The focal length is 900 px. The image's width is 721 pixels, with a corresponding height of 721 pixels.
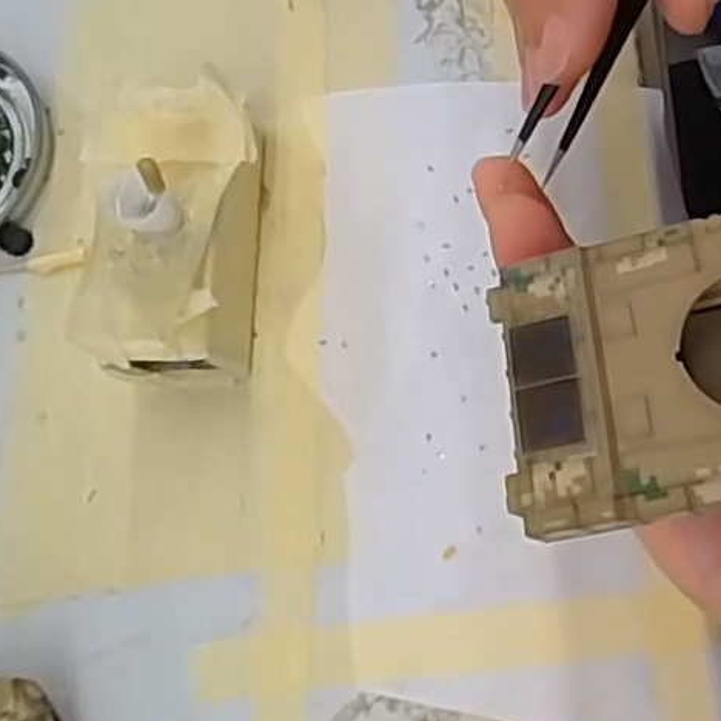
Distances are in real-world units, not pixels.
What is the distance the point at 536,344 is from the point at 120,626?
0.164 meters

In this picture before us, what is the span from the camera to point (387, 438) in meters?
0.267

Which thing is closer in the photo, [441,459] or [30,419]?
[441,459]

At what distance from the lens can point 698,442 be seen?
0.472 feet

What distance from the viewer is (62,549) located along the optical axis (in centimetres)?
28.5

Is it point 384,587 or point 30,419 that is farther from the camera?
point 30,419

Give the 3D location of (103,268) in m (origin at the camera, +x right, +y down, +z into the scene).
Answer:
(-0.066, -0.026, 0.259)

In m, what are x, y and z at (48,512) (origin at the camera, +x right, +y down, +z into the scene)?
(-0.084, 0.040, 0.288)

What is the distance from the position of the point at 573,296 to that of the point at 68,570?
7.11 inches

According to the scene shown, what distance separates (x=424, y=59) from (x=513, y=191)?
0.116 meters

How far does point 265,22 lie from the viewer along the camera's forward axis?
0.299 meters

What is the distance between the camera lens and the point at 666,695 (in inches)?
9.30

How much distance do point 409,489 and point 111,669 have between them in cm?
9.1

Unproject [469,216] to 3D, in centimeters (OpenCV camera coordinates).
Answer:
(3.4, -4.4, 27.2)

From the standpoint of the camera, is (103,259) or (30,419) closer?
(103,259)

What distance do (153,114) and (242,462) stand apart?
0.102 m

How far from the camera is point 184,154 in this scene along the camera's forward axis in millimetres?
259

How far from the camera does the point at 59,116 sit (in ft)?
1.012

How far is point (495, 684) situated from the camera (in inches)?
9.84

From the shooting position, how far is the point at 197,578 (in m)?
0.274

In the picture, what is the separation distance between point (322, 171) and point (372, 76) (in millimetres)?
36
